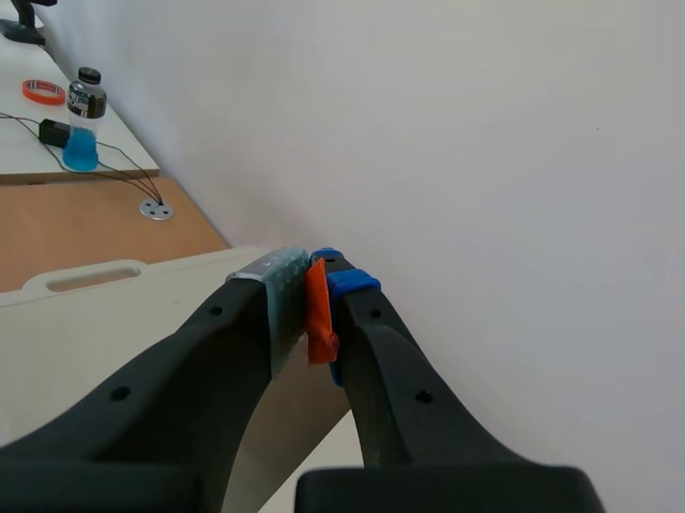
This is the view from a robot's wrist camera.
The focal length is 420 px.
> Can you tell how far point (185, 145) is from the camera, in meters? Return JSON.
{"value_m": 1.01}
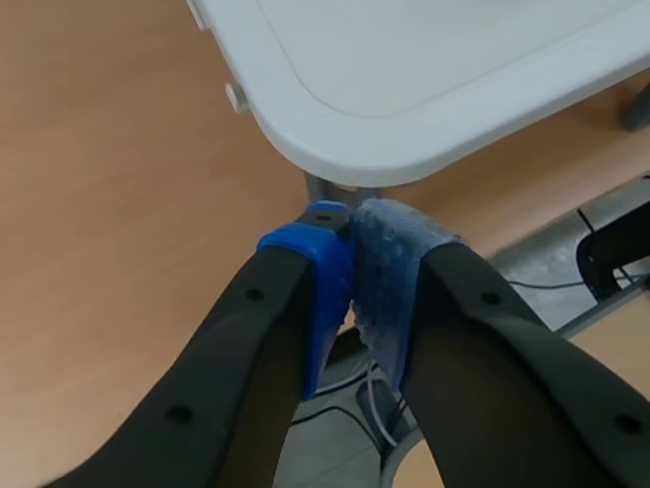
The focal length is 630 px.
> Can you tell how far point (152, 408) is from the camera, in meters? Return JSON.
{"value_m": 0.07}
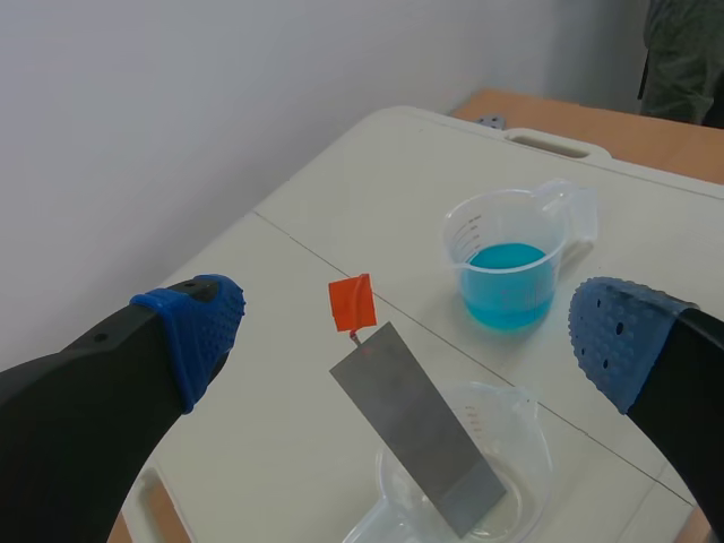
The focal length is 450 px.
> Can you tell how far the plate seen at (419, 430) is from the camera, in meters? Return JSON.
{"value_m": 0.26}
